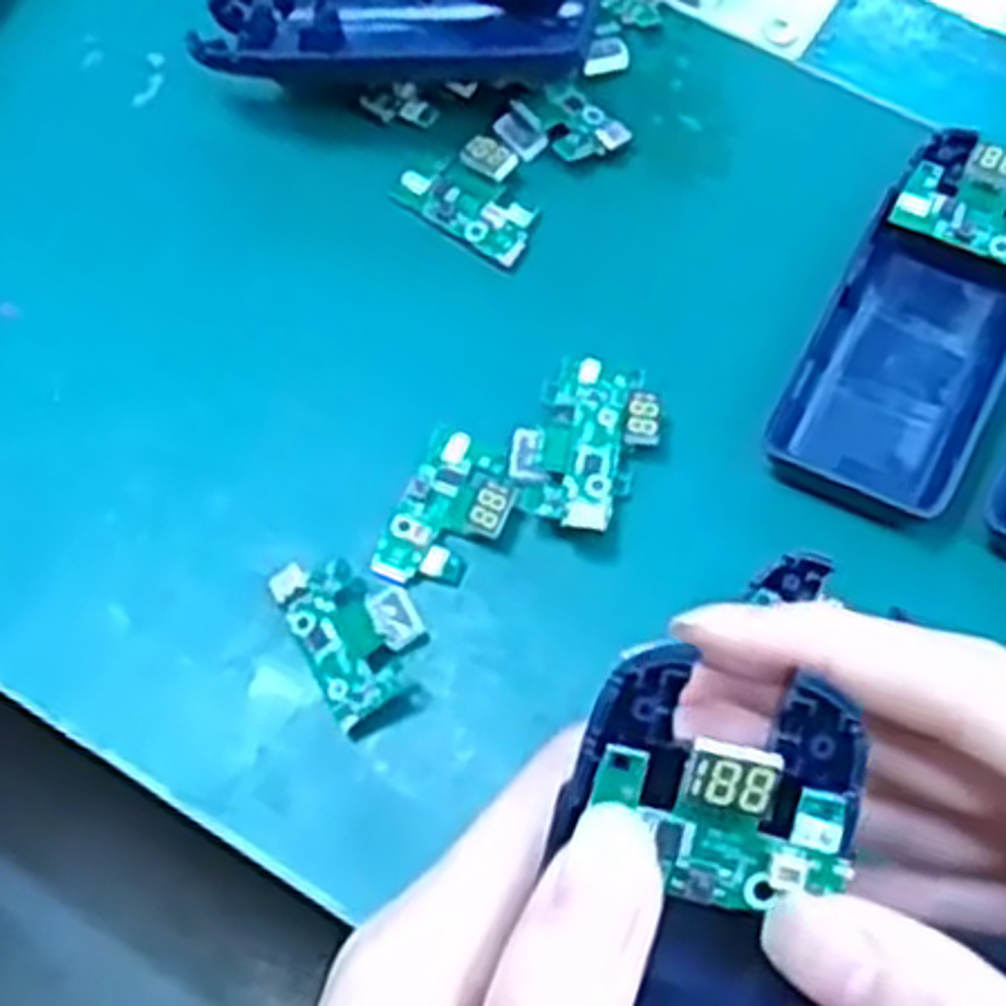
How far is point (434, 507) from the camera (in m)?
0.351
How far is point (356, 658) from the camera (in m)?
0.343
